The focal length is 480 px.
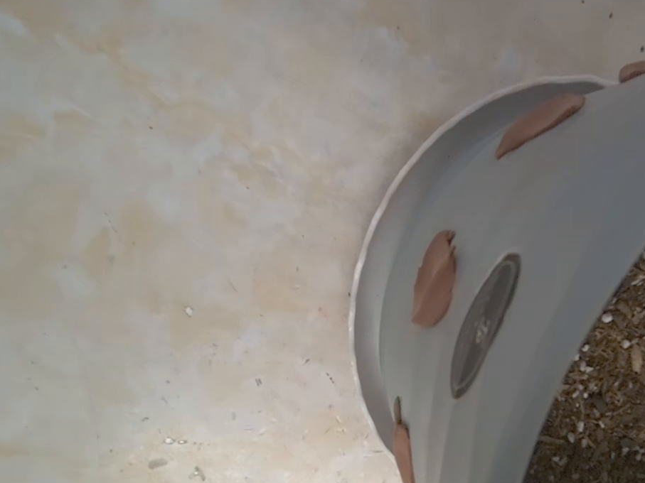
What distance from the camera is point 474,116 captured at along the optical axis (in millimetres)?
229

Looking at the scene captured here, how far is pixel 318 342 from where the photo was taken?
24.2cm

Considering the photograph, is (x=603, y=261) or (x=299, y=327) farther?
(x=299, y=327)

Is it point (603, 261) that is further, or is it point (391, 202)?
point (391, 202)

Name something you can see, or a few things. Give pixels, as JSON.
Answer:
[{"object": "ceramic pot", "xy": [601, 183]}]

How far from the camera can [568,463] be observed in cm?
15.2

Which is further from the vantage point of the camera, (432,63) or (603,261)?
(432,63)

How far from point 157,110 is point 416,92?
0.11 m

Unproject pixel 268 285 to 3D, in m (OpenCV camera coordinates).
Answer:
(-0.024, 0.022, 0.237)

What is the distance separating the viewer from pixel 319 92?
0.23 m

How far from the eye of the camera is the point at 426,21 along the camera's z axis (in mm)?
226

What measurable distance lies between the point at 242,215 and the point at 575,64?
6.82 inches

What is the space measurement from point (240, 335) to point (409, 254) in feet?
0.30

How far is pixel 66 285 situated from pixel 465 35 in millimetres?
206

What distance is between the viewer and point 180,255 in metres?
0.23

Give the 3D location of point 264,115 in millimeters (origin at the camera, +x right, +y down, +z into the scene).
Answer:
(-22, -49, 228)

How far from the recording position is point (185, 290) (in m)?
0.24

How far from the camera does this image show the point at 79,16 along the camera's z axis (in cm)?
22.1
